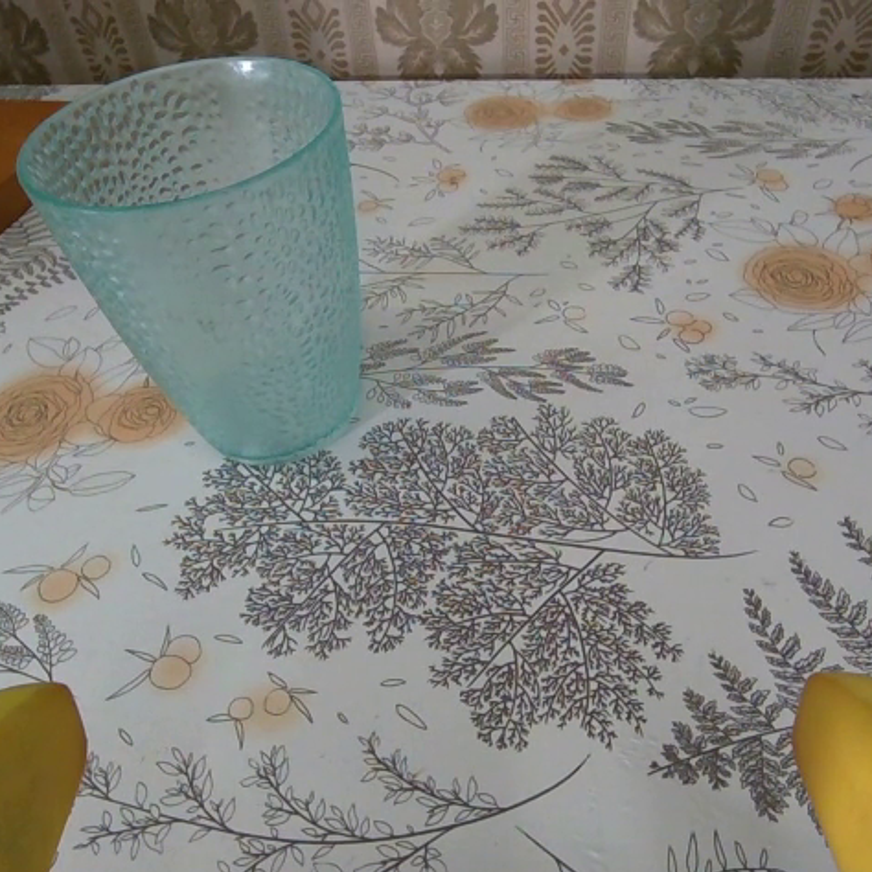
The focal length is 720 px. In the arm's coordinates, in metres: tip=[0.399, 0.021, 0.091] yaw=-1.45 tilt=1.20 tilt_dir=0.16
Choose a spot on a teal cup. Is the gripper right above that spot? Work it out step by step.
Teal cup: pixel (206, 249)
Going straight down, the gripper lands at: (468, 863)
Gap right in the picture ≈ -0.047 m
Gap up in the picture ≈ 0.097 m
Picture right, in the arm's axes = (cos(yaw), sin(yaw)) = (cos(-1.45), sin(-1.45)) = (0.121, -0.993)
Picture up, in the arm's axes = (-sin(yaw), cos(yaw)) = (0.993, 0.121)
Move = gap right × picture right + gap up × picture up = -0.047 × (0.121, -0.993) + 0.097 × (0.993, 0.121) = (0.091, 0.058) m
Target = tip + move = (0.399, 0.021) + (0.091, 0.058) = (0.490, 0.079) m
Distance to move = √(0.091² + 0.058²) = 0.108 m
Lined up (within 0.02 m)? 0.108 ≥ 0.02, so no
